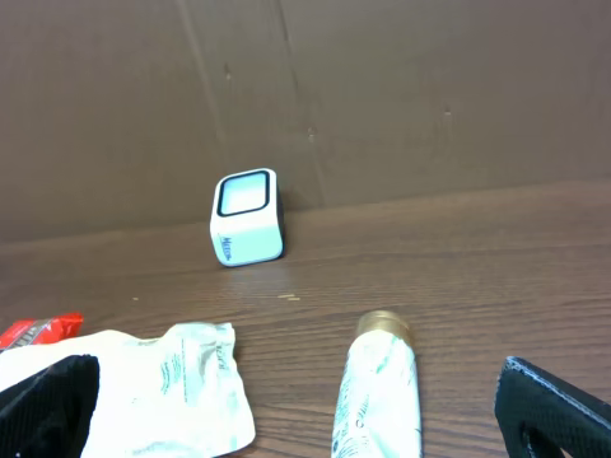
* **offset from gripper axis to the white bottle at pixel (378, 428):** Right by 4.9 centimetres, then down by 13.5 centimetres.
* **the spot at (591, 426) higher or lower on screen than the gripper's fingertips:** Lower.
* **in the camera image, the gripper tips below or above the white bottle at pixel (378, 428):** Above.
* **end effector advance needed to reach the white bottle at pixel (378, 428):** 9.8 centimetres.
